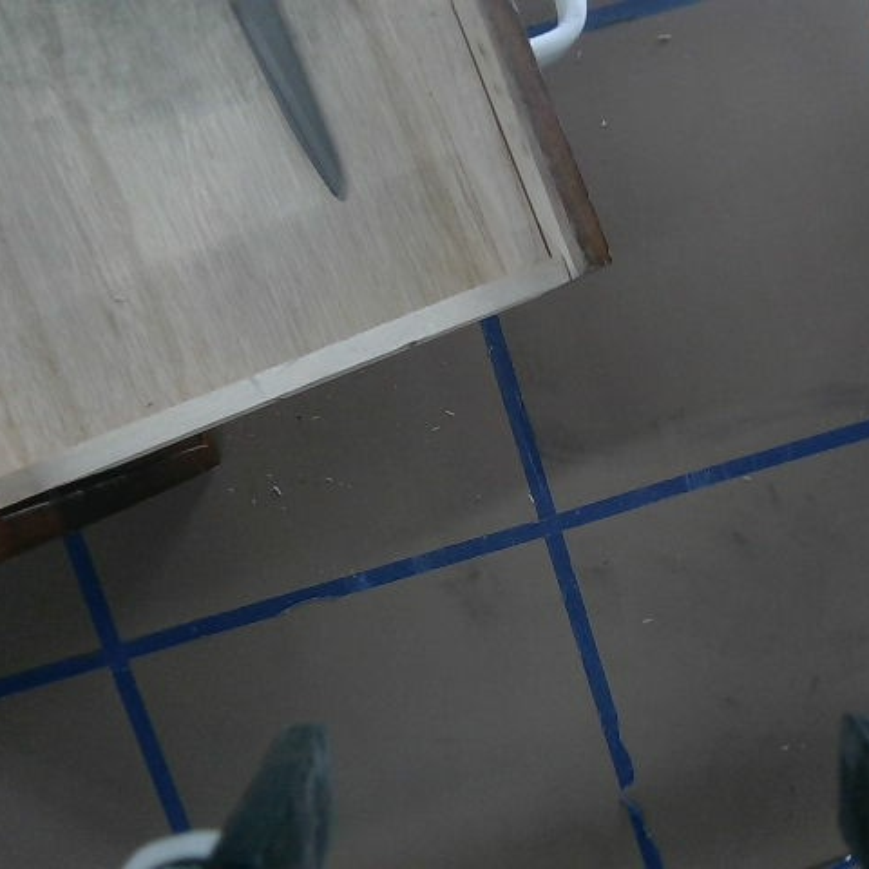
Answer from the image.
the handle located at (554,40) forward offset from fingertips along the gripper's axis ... 15.3 cm
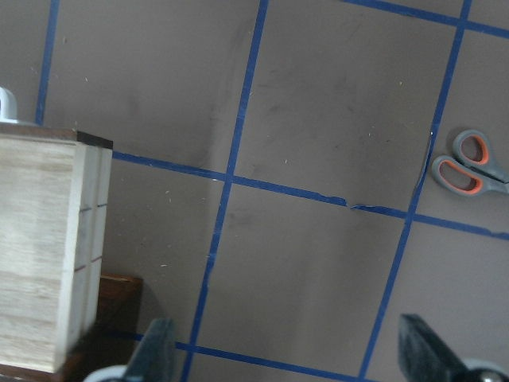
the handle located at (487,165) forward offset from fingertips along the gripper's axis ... 31.5 cm
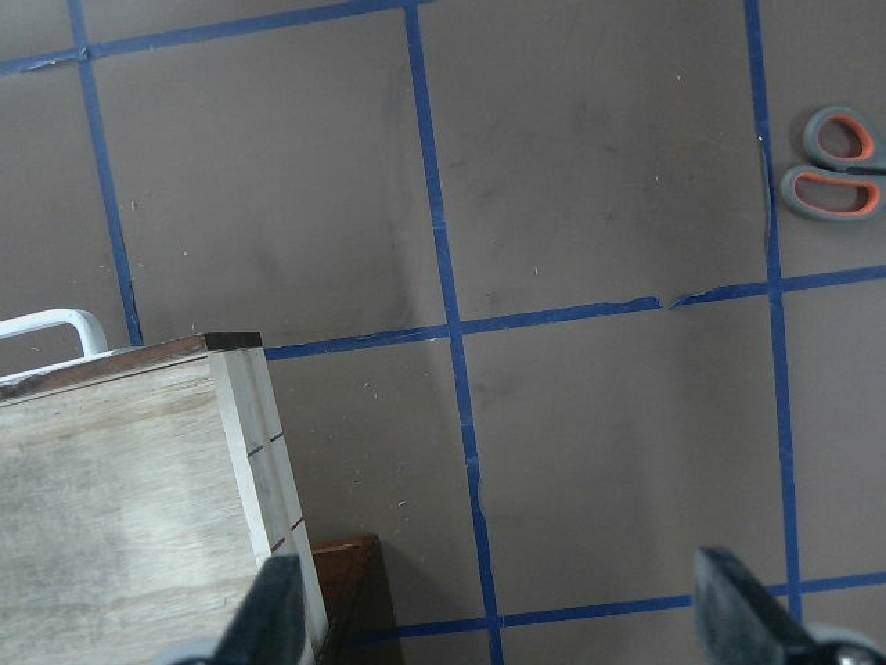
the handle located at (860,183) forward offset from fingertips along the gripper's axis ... 31.5 cm
